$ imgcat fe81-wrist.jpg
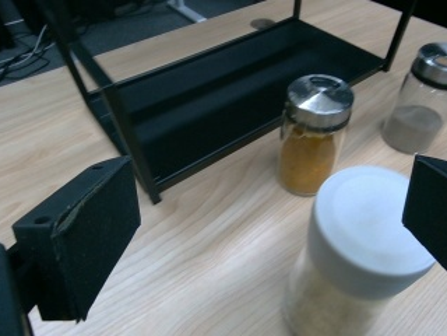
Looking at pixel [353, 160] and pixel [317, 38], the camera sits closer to pixel [353, 160].
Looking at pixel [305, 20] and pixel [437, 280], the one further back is pixel [305, 20].
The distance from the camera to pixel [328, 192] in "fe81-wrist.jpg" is one hundred thirty-six millimetres.
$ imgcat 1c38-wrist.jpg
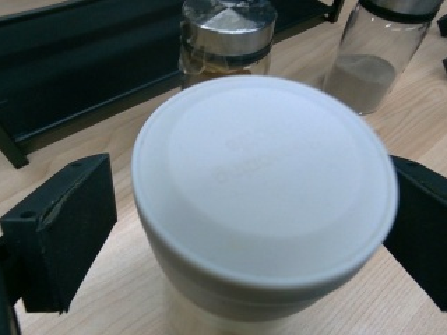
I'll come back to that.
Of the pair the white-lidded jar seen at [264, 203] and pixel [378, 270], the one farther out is pixel [378, 270].
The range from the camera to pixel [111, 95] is two hundred fifty-nine millimetres.
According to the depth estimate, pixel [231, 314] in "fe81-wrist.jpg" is two hundred twenty-nine millimetres from the camera.
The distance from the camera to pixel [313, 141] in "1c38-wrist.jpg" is sixty-eight millimetres.
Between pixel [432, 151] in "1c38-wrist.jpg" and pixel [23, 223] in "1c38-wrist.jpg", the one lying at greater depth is pixel [432, 151] in "1c38-wrist.jpg".
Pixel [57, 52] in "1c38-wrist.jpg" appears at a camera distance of two hundred ninety-six millimetres.
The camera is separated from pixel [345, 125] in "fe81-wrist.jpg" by two hundred forty-two millimetres.
